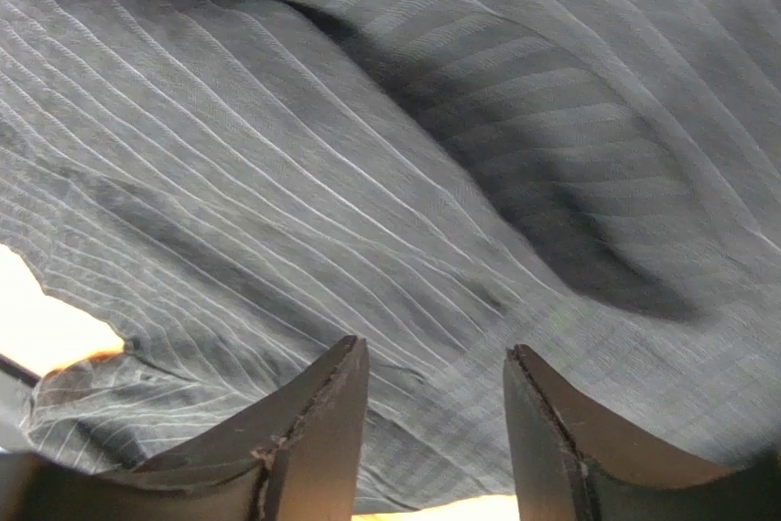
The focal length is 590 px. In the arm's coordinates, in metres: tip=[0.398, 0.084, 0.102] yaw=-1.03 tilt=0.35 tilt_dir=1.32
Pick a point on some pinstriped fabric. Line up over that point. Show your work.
Pinstriped fabric: pixel (649, 163)
Where the gripper would land: (492, 197)
Gap right in the image: about 0.050 m
Gap up in the image: about 0.020 m
Image right, in the arm's axes = (cos(yaw), sin(yaw)) = (cos(-1.03), sin(-1.03)) = (0.515, -0.857)
Image up, in the arm's axes = (-sin(yaw), cos(yaw)) = (0.857, 0.515)
Move = gap right * image right + gap up * image up = 0.050 * (0.515, -0.857) + 0.020 * (0.857, 0.515) = (0.043, -0.033) m
Target = tip + move = (0.398, 0.084) + (0.043, -0.033) = (0.441, 0.051) m
Length of the move = sqrt(0.043^2 + (-0.033)^2) = 0.054 m
Lined up to begin with (within 0.02 m)? 0.054 >= 0.02, so no
